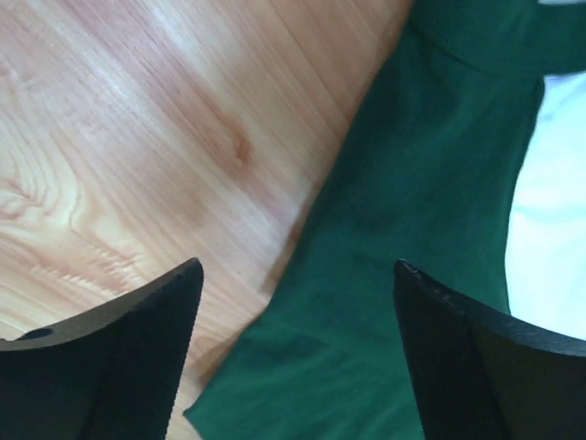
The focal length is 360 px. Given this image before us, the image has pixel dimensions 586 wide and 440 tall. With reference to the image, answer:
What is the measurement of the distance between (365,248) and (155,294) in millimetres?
108

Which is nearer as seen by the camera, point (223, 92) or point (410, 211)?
point (223, 92)

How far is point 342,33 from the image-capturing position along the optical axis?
0.132 meters

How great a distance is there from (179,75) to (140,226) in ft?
0.225

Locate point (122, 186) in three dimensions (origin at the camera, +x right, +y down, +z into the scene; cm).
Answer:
(-7.5, -1.5, 15.0)

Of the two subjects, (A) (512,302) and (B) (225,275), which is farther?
(A) (512,302)

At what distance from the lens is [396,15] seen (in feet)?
0.430

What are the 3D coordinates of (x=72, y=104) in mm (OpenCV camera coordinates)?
(-85, -44, 132)

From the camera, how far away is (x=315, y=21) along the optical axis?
0.423ft

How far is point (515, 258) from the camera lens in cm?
19.8

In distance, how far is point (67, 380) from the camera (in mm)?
64

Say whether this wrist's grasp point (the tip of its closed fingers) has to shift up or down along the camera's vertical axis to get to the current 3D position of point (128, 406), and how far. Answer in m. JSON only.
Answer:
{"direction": "down", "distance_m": 0.025}

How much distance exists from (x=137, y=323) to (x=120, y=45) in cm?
9.7

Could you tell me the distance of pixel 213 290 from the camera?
183mm

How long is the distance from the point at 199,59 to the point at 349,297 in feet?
0.448

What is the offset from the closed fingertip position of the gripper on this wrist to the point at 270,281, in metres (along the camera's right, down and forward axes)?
(-0.014, 0.010, 0.036)

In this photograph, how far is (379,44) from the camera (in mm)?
135

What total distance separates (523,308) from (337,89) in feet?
0.592

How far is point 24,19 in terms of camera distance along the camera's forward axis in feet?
0.387

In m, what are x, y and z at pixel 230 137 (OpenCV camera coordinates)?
(-0.028, -0.035, 0.146)

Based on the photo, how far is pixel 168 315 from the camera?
0.111m

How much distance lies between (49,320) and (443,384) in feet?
0.608

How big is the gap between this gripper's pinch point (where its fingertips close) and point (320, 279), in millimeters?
41

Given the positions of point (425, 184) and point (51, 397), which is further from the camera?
point (425, 184)

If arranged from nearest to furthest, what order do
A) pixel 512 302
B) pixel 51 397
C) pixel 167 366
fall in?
pixel 51 397 → pixel 167 366 → pixel 512 302

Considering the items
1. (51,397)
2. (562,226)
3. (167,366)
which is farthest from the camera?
(562,226)

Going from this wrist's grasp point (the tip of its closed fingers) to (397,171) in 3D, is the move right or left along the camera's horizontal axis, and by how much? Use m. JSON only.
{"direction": "right", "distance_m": 0.046}
